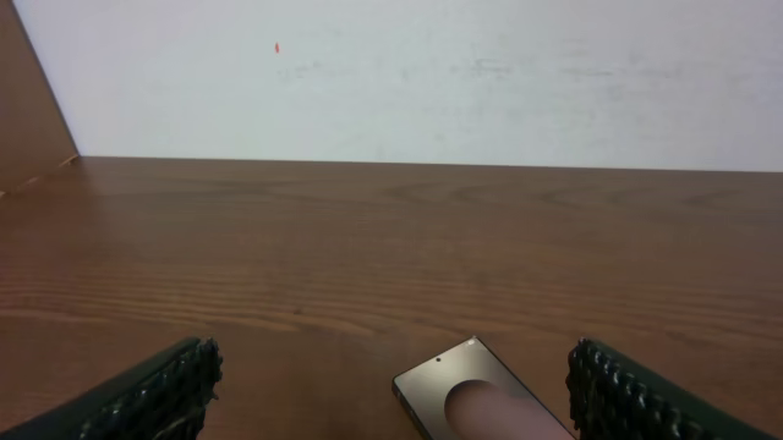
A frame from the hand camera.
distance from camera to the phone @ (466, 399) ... 26.0 cm
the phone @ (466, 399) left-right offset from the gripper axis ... 4.8 cm right
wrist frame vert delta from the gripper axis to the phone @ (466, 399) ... 14.8 cm down
